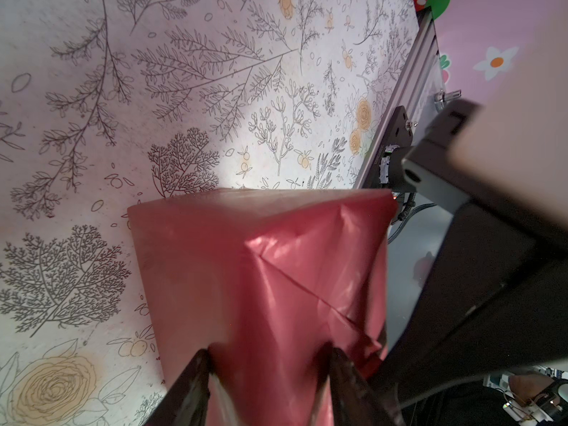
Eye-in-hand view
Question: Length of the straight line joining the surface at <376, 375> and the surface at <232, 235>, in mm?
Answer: 80

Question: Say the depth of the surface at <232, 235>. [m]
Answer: 0.064

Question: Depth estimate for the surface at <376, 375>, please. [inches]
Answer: 3.7

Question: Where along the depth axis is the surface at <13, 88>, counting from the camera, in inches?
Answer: 4.4

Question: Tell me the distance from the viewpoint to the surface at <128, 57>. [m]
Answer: 0.146

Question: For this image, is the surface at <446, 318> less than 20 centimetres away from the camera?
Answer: Yes.

